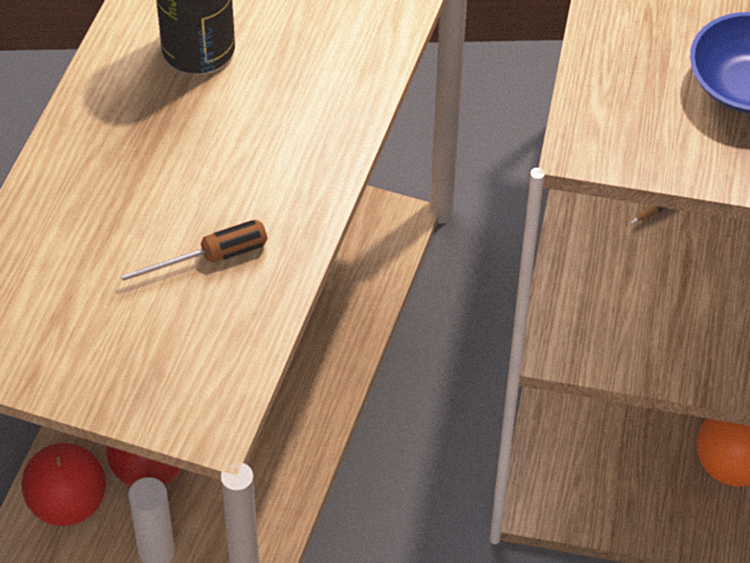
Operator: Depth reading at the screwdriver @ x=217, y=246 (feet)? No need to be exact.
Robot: Approx. 5 ft.
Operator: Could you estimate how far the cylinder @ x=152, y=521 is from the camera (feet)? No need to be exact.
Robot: Approx. 5 ft.
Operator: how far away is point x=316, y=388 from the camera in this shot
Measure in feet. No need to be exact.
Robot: Approx. 6 ft.
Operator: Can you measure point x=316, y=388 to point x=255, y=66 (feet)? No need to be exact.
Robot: Approx. 1 ft.
